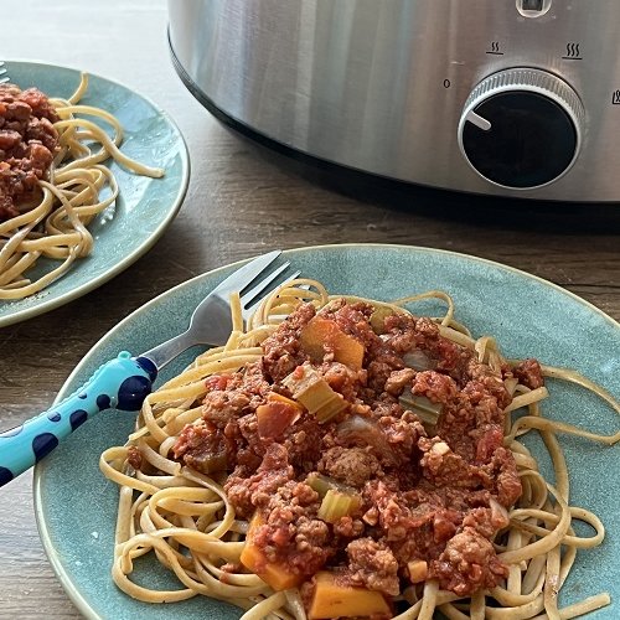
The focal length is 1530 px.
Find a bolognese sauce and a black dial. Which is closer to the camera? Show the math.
Bolognese sauce: at (362, 453), depth ~ 55.6 cm
Black dial: at (520, 132), depth ~ 64.5 cm
Compare the depths: 55.6 < 64.5
Closer: bolognese sauce
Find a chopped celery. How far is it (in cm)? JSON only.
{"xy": [314, 393], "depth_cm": 56.3}
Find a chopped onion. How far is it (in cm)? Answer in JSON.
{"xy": [365, 433], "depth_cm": 56.2}
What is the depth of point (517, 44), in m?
0.629
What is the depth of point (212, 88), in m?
0.733
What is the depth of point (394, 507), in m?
0.536
